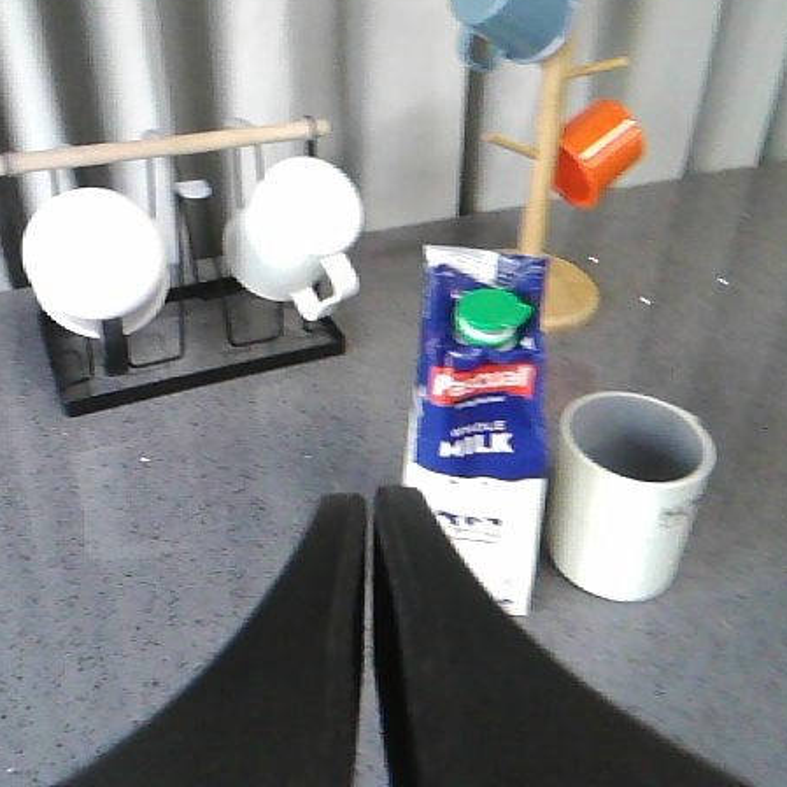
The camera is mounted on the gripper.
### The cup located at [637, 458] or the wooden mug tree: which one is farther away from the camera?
wooden mug tree

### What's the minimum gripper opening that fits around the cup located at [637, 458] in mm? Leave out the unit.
80

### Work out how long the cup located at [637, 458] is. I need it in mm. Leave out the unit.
121

